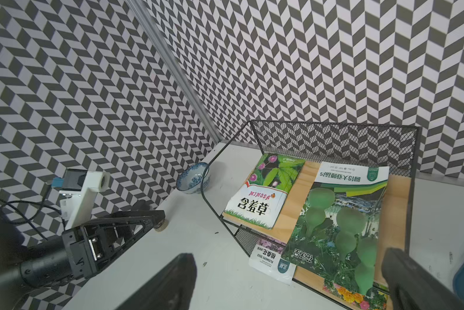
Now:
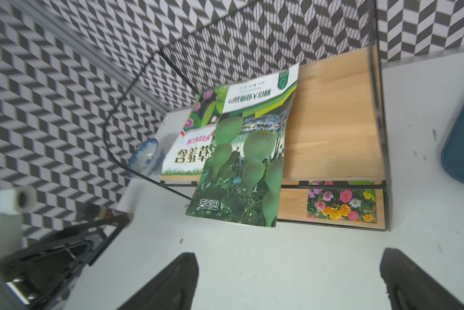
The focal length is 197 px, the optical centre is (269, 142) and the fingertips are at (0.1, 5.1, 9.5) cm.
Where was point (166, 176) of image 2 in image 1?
[227, 215]
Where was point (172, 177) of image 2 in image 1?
[232, 217]
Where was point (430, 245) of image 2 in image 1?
out of view
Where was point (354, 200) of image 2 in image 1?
[370, 292]
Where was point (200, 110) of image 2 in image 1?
[264, 170]
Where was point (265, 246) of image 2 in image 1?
[274, 298]
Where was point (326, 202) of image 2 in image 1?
[344, 284]
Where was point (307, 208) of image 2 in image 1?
[324, 280]
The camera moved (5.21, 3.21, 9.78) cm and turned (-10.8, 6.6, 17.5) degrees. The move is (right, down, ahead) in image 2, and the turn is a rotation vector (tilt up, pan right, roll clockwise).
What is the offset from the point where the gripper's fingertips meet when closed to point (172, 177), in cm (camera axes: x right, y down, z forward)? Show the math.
In image 1: (232, 217)
Lens distortion: small
Without the rotation = (232, 217) rotated by (10.8, -6.6, -17.5) degrees = (229, 189)
Parallax in x = 229 - 172 = 57 px
Pixels from centre = 229 - 269 = -40 px
Depth = (focal length * move right - pixels from centre * move ahead) / parallax = (197 * 5.21 - (-40) * 9.78) / 57 = (1026.37 - (-391.2)) / 57 = 1417.57 / 57 = 24.9 cm
Right of the camera ~ -12.2 cm
Down from the camera ~ 4.1 cm
From the fingertips = (right, down, depth) - fingertips = (-12.2, 4.1, 24.9) - (0.1, 5.1, 9.5) = (-12.3, -1.0, 15.4) cm
Would the fingertips close on that exact spot? no
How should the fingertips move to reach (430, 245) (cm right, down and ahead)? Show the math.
In image 1: out of view, so can't triangulate
Estimated depth ~ 25.2 cm
Right of the camera ~ 20.6 cm
Down from the camera ~ 12.3 cm
From the fingertips = (right, down, depth) - fingertips = (20.6, 12.3, 25.2) - (0.1, 5.1, 9.5) = (20.5, 7.2, 15.7) cm
Would the fingertips close on that exact spot? no
